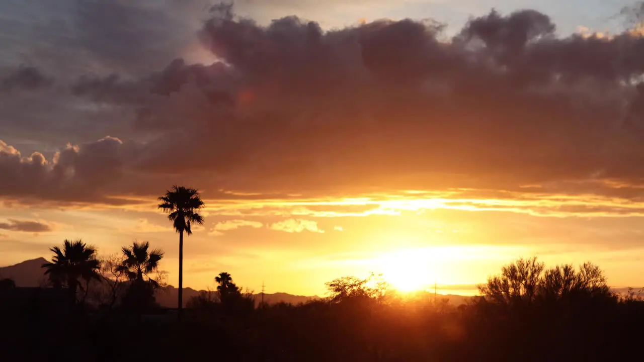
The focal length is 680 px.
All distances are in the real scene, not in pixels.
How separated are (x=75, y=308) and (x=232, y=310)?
23.7 m

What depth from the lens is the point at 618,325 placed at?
199 ft

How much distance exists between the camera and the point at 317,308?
2638 inches

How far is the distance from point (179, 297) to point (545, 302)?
122 feet

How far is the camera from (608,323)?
200 feet

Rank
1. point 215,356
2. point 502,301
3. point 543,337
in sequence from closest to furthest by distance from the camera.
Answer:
point 215,356
point 543,337
point 502,301

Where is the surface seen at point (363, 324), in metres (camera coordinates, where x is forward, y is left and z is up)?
(64.69, -3.92, -13.52)

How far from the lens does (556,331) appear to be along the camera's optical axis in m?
61.0

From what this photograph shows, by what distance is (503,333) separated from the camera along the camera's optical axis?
210 ft

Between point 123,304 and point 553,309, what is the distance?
42603 mm

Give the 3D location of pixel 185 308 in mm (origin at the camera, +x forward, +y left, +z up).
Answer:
(73938, 14748, -13770)

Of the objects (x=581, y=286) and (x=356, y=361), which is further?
(x=581, y=286)

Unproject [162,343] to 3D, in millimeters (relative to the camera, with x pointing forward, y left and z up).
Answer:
(51875, 12100, -12291)

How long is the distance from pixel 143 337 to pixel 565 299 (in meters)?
41.5

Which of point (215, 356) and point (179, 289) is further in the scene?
point (179, 289)

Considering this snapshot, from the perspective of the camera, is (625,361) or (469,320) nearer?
(625,361)

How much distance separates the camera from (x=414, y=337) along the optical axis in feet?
220

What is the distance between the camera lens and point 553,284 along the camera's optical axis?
72938 mm

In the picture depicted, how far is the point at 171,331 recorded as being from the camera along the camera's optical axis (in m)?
53.8

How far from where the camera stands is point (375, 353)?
60281 millimetres

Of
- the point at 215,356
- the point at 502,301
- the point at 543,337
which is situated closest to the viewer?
the point at 215,356

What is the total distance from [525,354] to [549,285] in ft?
47.7

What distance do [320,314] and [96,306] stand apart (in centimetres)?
2908
